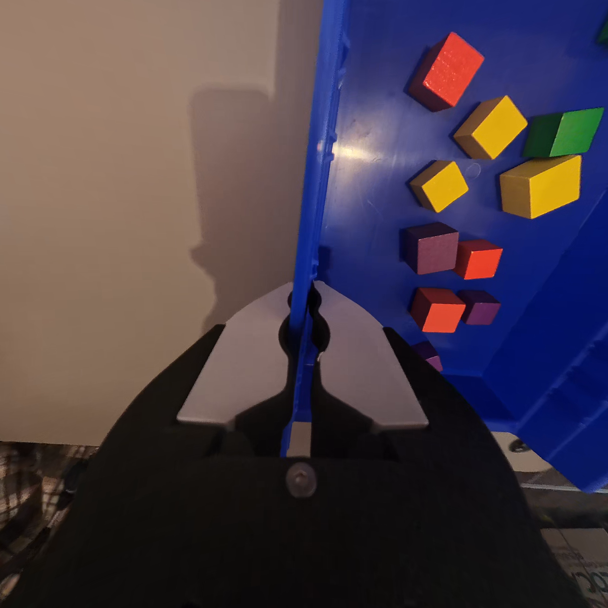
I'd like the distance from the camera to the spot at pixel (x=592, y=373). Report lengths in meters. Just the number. 0.170
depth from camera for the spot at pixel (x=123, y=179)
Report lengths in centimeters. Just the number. 16.1
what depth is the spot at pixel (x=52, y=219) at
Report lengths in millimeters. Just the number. 172
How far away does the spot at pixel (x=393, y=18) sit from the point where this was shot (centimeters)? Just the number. 12.3
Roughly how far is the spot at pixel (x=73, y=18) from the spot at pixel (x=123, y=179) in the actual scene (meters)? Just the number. 0.071
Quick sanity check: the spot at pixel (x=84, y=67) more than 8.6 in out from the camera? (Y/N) N
